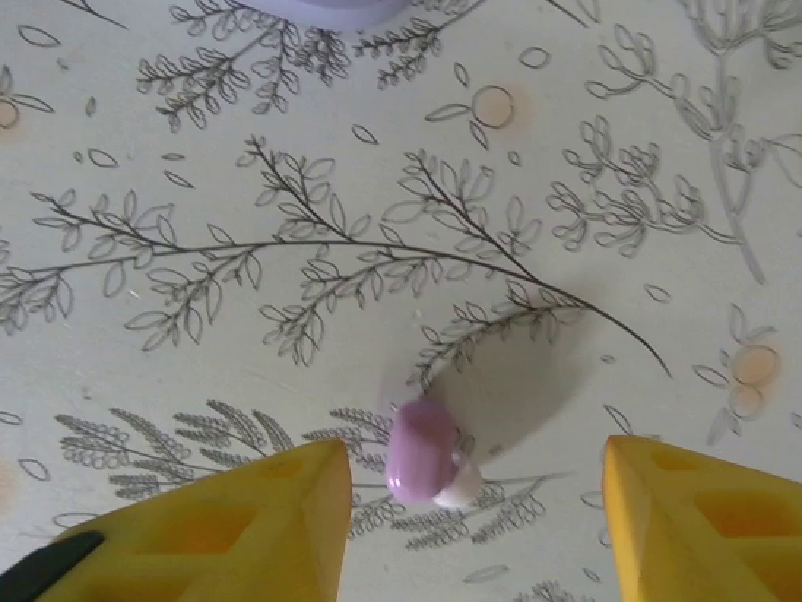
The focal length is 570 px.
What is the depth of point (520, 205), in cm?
12.7
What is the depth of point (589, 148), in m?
0.13
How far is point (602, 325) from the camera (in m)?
0.14
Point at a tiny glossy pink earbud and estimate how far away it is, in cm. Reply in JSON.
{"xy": [427, 469], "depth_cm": 11.8}
